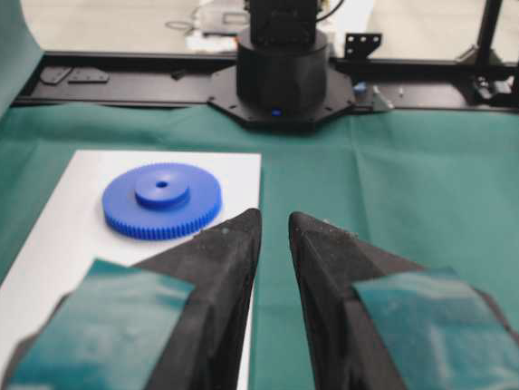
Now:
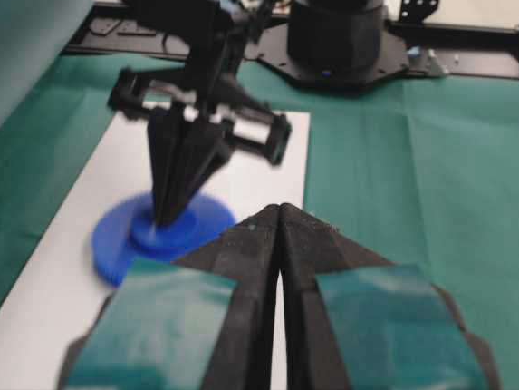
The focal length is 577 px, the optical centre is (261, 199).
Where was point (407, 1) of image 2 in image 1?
[351, 39]
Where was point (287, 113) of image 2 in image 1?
[239, 155]
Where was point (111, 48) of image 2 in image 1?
[62, 98]
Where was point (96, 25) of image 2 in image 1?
[47, 75]
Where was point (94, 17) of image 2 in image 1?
[45, 67]
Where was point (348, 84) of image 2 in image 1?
[297, 123]
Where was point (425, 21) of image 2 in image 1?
[369, 57]
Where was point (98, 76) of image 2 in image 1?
[49, 127]
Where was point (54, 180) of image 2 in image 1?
[6, 236]
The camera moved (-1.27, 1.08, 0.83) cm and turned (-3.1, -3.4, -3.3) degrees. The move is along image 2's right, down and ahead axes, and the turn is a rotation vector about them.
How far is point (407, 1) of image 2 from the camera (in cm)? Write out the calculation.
In image 1: (351, 39)
Lens distortion: small
Without the rotation = (351, 39) rotated by (3.1, 3.4, 3.3) degrees = (399, 9)
Shift in x = 399 − 407 = -8 px, too small to triangulate
Depth by eye ≈ 91.0 cm
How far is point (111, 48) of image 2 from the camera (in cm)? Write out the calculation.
In image 1: (62, 98)
Lens distortion: small
Without the rotation = (62, 98) rotated by (3.1, 3.4, 3.3) degrees = (104, 57)
Shift in y = 57 − 48 = 9 px, too small to triangulate
Depth by eye ≈ 86.8 cm
